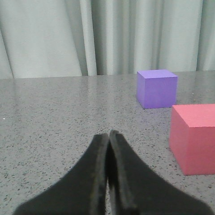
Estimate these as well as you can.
Is the red-pink cube at (x=206, y=137) nearer the camera than the purple cube at (x=157, y=88) is? Format: JSON
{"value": true}
Relative to the camera, is pixel (x=67, y=30) farther off than pixel (x=137, y=178)? Format: JSON
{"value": true}
Is pixel (x=131, y=151) nearer than 6.6 centimeters to the camera or not? Format: JSON
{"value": false}
Pixel (x=6, y=50) is how far from the camera? (Unit: centimetres) Format: JSON
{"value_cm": 61.3}
Depth to pixel (x=181, y=153), please. (Unit: centimetres) Format: JSON
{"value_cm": 24.8}
what is distance of pixel (x=175, y=180) to the camera
(Unit: centimetres) Format: JSON
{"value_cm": 23.7}
I want to know how far pixel (x=65, y=46) is from the camera. (Unit: centimetres) Format: JSON
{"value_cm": 61.7}
